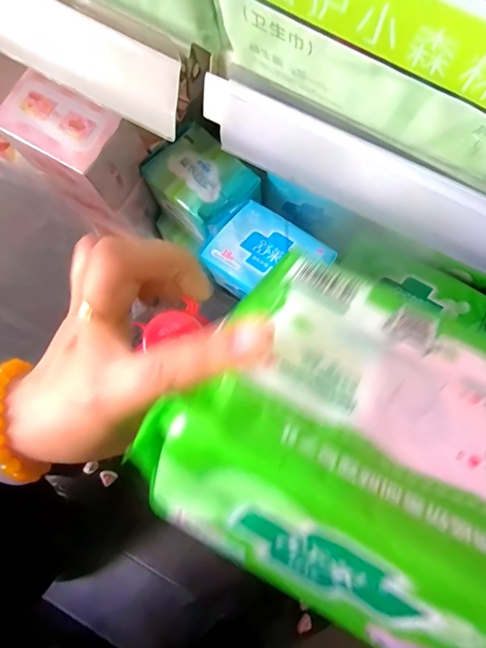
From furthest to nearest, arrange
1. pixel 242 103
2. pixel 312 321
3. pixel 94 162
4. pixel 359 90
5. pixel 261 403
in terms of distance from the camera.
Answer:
1. pixel 94 162
2. pixel 242 103
3. pixel 359 90
4. pixel 312 321
5. pixel 261 403

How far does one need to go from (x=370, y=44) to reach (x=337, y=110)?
5.1 cm

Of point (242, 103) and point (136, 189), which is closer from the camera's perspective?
point (242, 103)

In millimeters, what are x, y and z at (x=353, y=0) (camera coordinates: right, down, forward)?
(37, -108, 131)

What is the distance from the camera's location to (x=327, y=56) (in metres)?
0.16

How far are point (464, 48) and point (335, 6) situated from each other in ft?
0.15

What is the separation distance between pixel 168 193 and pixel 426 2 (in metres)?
0.25

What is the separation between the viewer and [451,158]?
0.582ft

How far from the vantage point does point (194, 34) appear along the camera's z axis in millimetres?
206

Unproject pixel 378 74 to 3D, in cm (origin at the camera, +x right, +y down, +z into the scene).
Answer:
(5.3, -9.8, 15.3)

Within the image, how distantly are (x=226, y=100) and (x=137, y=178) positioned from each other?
15.3 cm

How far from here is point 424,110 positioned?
157 mm

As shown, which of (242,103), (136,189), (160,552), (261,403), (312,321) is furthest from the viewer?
(160,552)

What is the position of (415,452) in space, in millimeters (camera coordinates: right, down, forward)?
(52, 39, 117)

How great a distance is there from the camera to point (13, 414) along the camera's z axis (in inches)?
7.75

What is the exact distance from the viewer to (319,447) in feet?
0.36

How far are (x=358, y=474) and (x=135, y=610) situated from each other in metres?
0.60

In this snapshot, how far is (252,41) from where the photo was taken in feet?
0.58

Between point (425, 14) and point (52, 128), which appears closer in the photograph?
point (425, 14)

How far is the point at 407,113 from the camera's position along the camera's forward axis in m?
0.16

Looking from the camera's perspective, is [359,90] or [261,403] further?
[359,90]

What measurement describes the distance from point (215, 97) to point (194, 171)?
0.12 meters

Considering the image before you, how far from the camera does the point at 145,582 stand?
22.29 inches
